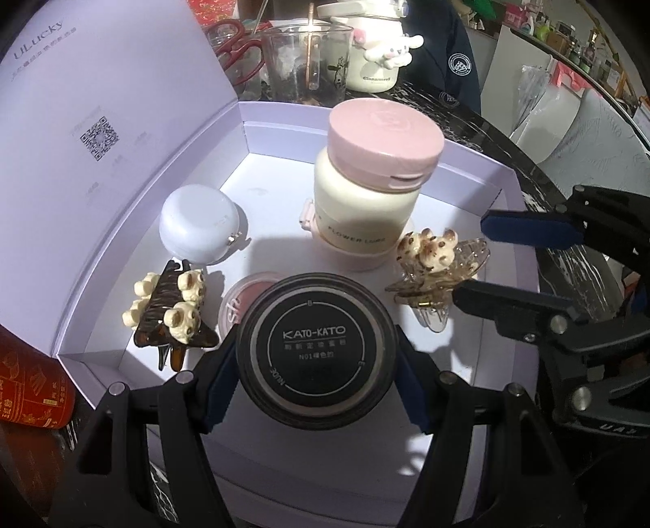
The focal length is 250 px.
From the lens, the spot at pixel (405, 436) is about 11 centimetres away.
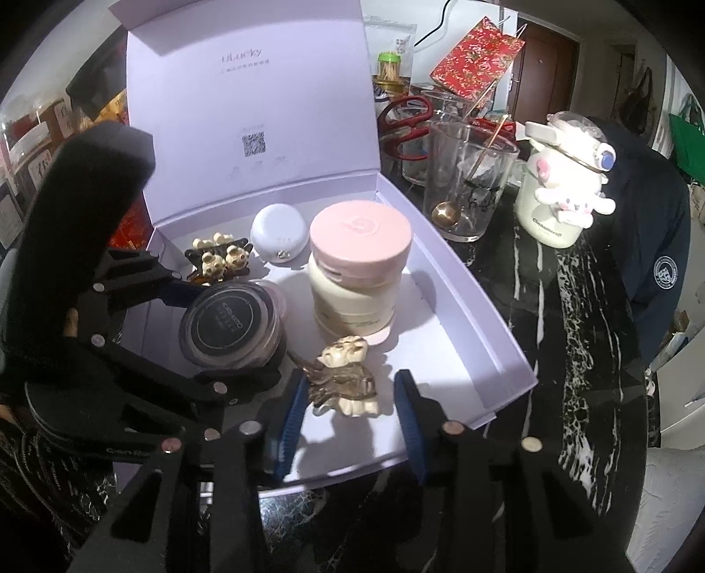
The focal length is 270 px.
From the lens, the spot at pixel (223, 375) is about 12 centimetres away.
